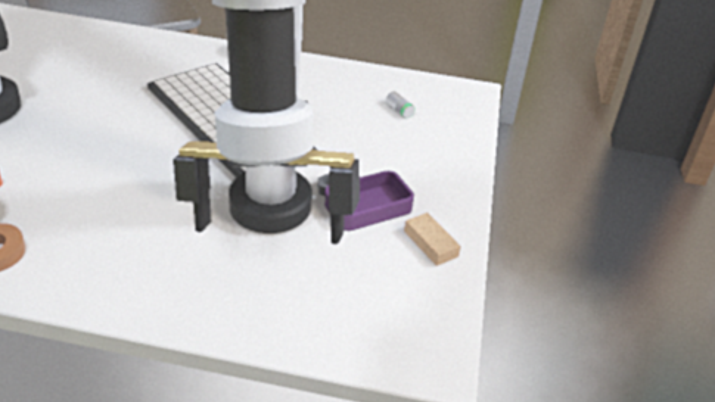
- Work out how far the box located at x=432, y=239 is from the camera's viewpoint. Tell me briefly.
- The depth of the box located at x=432, y=239 is 0.97 metres.
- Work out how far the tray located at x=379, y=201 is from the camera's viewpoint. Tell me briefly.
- The depth of the tray located at x=379, y=201 is 1.05 metres.
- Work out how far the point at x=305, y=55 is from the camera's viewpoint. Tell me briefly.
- The depth of the point at x=305, y=55 is 1.36 metres.
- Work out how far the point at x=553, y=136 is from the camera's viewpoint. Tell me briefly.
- The depth of the point at x=553, y=136 is 2.62 metres.
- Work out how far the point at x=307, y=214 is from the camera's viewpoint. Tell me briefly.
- The depth of the point at x=307, y=214 is 1.00 metres.
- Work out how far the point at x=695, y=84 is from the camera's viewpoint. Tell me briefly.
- The depth of the point at x=695, y=84 is 2.38 metres.
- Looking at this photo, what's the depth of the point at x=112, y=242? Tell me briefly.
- The camera is separated from the point at x=112, y=242 by 0.96 metres.
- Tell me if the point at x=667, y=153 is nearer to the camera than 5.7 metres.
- yep
